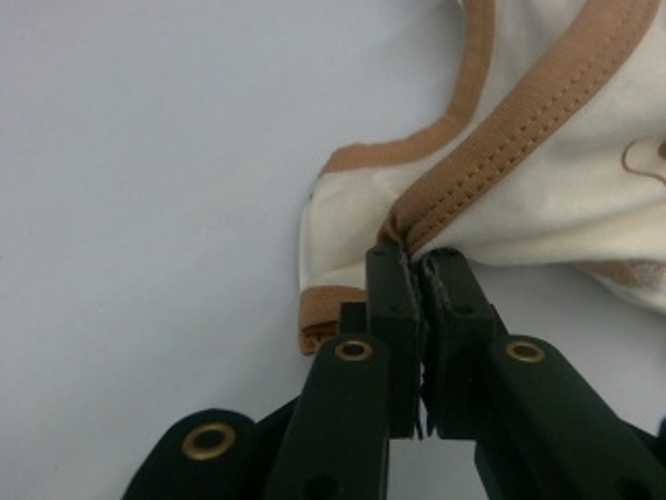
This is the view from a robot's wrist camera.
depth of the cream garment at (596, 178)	8.8 centimetres
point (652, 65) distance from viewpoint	8.1 centimetres
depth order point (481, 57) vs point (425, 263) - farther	point (481, 57)
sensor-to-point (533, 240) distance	9.6 centimetres
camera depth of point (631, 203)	8.5 centimetres
